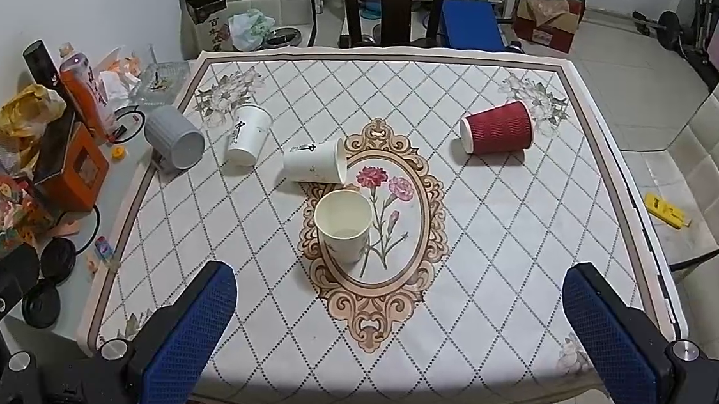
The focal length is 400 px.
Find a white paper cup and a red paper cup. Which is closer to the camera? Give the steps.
White paper cup: at (342, 215), depth ≈ 50.0 cm
Red paper cup: at (502, 129), depth ≈ 64.4 cm
Depths: 50.0 < 64.4
Closer to the camera: white paper cup
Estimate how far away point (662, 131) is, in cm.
186.3
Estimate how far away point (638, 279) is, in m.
0.521
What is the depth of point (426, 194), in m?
0.630
